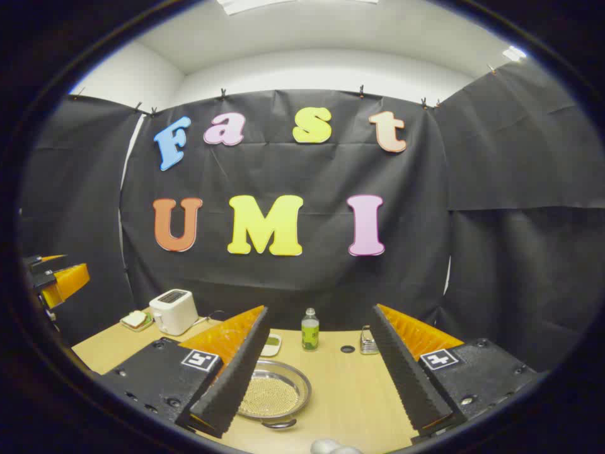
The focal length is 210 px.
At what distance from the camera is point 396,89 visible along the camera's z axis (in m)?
0.883

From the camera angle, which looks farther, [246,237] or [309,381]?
[246,237]

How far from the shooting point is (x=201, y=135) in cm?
89.9

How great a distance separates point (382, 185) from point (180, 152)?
41.10 inches

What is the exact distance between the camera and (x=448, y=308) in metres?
0.751

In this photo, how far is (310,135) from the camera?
908 millimetres

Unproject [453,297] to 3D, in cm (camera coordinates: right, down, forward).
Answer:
(73.4, 39.0, 73.4)

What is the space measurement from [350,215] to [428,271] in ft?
1.689

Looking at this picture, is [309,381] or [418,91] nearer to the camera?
[309,381]

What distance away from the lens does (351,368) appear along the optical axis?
503mm

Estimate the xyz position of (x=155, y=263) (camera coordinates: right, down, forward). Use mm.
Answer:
(-796, 215, 868)

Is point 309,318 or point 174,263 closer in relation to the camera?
point 309,318

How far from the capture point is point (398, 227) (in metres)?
0.878

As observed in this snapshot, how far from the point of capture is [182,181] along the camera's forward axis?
867mm

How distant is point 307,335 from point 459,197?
95.1 cm

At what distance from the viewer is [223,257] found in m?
0.920

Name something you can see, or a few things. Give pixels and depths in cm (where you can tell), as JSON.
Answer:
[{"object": "white toaster", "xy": [173, 311], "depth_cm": 61.2}, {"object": "metal holder", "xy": [368, 343], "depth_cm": 60.3}, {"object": "small dish", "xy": [271, 343], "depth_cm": 65.1}, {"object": "green bottle", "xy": [309, 330], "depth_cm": 60.7}, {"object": "shallow metal pot", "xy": [274, 394]}, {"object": "wooden table", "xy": [353, 397]}]

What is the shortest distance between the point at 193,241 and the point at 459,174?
52.67 inches
